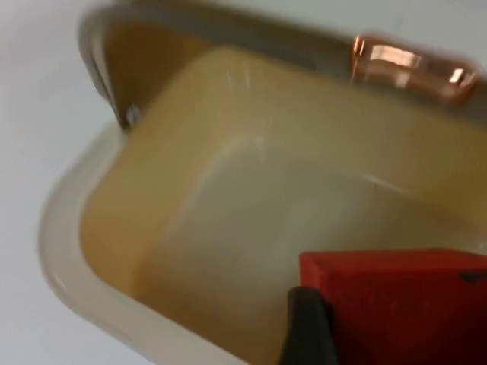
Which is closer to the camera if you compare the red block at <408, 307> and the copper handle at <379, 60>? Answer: The red block.
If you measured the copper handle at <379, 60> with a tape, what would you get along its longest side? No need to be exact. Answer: 2 inches.
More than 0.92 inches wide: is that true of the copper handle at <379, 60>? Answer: No.
